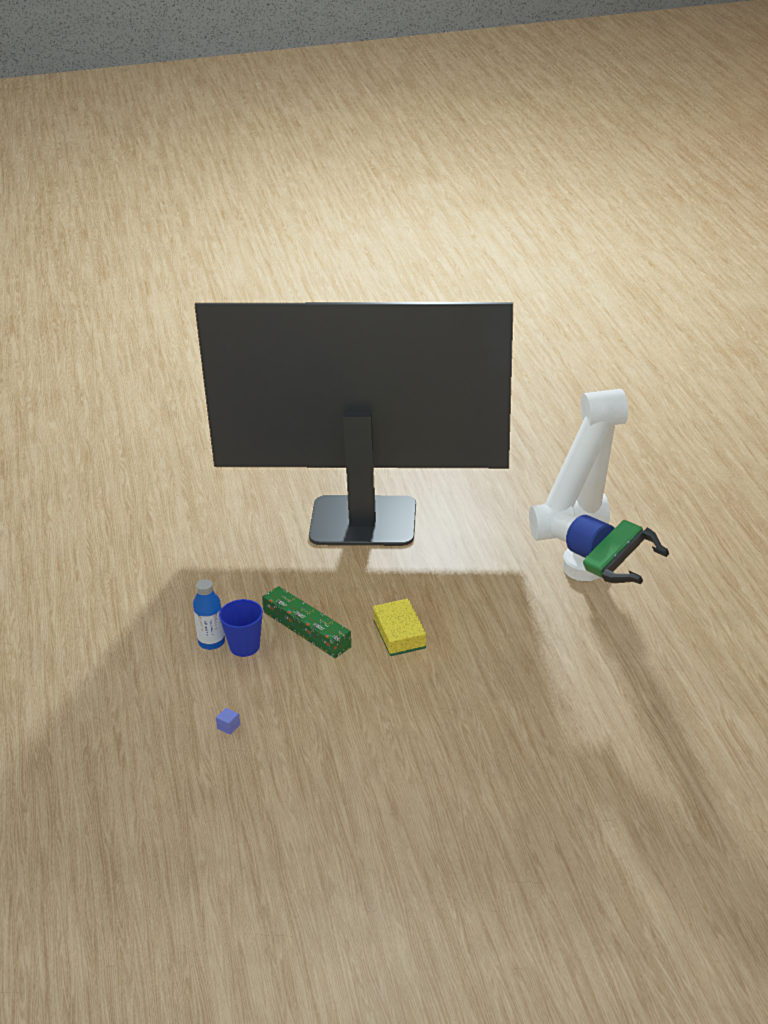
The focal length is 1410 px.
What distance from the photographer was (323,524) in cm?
295.8

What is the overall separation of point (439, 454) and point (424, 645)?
431 mm

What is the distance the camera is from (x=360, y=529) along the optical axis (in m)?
2.940

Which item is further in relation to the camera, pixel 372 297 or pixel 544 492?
pixel 372 297

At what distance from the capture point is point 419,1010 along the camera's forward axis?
201.8 centimetres

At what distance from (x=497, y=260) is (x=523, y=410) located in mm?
798

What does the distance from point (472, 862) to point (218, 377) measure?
3.589 feet

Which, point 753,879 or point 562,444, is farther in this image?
point 562,444

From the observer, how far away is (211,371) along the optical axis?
277.7 centimetres

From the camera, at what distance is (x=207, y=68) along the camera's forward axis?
17.605 feet

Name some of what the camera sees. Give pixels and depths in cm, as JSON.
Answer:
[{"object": "cube", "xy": [228, 721], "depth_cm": 246.4}, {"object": "box", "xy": [307, 622], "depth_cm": 265.4}]

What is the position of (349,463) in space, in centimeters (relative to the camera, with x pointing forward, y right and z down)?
(285.6, -7.0, -9.8)

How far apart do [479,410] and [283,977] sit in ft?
3.917

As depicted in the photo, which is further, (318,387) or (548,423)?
(548,423)

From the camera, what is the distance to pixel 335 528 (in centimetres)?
294.5

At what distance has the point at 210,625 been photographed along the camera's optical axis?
2.628 meters

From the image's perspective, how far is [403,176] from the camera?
446.7 cm

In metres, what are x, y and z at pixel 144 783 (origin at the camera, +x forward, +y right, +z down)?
(2.391, -0.406, 0.461)
